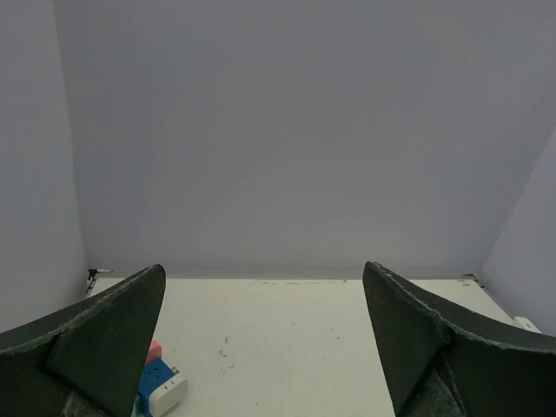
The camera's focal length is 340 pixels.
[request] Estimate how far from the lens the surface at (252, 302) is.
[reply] 0.84 metres
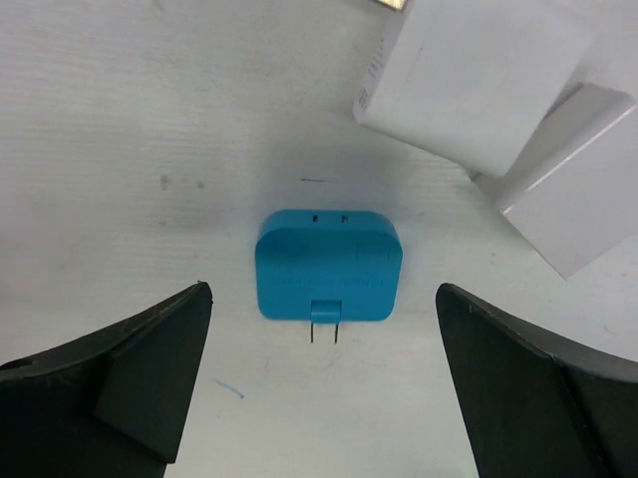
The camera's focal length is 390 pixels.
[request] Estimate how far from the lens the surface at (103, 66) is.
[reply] 0.14 metres
